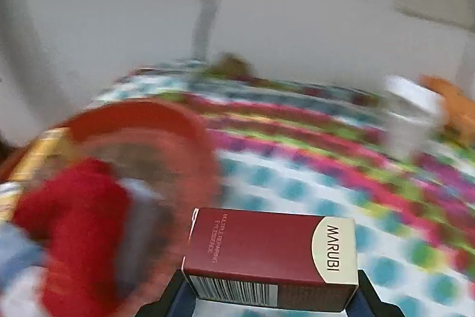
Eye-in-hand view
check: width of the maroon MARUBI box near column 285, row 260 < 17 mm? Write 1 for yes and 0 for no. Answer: 0
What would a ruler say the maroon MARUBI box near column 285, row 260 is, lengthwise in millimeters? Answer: 60 mm
